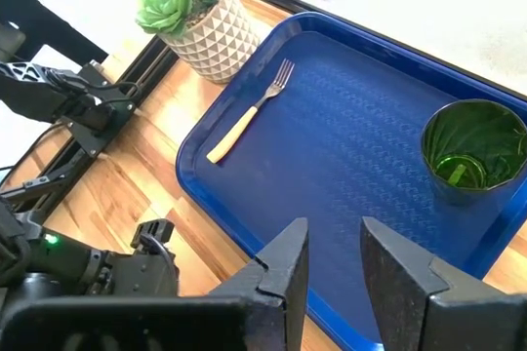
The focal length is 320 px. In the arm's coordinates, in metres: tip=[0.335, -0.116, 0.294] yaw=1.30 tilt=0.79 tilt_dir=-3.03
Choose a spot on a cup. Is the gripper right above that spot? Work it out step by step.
Cup: at (475, 140)
Where the gripper would land: (406, 276)
Offset right in the image: about 0.090 m
Offset up in the image: about 0.136 m
Image right, in the arm's axes = (cos(yaw), sin(yaw)) = (cos(1.30), sin(1.30)) = (0.267, 0.964)
Image up, in the arm's axes = (-sin(yaw), cos(yaw)) = (-0.964, 0.267)
Move = offset right * image right + offset up * image up = 0.090 * (0.267, 0.964) + 0.136 * (-0.964, 0.267) = (-0.107, 0.123) m
Goal = tip + move = (0.335, -0.116) + (-0.107, 0.123) = (0.228, 0.007) m
Distance to move = sqrt((-0.107)^2 + 0.123^2) = 0.163 m
Lined up (within 0.02 m)? 0.163 >= 0.02, so no
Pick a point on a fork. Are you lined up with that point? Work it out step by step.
Fork: at (218, 152)
Where the gripper would land: (406, 276)
Offset right in the image: about -0.264 m
Offset up in the image: about 0.189 m
Image right, in the arm's axes = (cos(yaw), sin(yaw)) = (cos(1.30), sin(1.30)) = (0.267, 0.964)
Image up, in the arm's axes = (-sin(yaw), cos(yaw)) = (-0.964, 0.267)
Move = offset right * image right + offset up * image up = -0.264 * (0.267, 0.964) + 0.189 * (-0.964, 0.267) = (-0.253, -0.204) m
Goal = tip + move = (0.335, -0.116) + (-0.253, -0.204) = (0.082, -0.320) m
Distance to move = sqrt((-0.253)^2 + (-0.204)^2) = 0.325 m
Lined up (within 0.02 m)? 0.325 >= 0.02, so no
